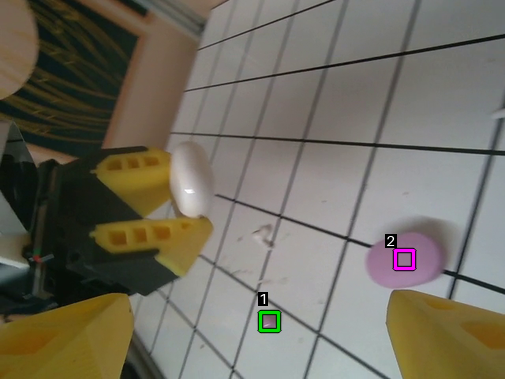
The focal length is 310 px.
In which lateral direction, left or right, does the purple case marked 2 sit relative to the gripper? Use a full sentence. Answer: From the hand's current position, the purple case marked 2 is to the right.
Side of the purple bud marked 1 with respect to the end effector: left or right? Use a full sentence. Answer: With the gripper as reference, the purple bud marked 1 sits to the right.
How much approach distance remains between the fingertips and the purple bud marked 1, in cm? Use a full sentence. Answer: The purple bud marked 1 lies ahead of the gripper tips, along the gripper axis, by 18.6cm.
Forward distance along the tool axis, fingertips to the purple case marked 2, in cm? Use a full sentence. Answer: To be level with the purple case marked 2, the gripper must still advance 13.0cm.
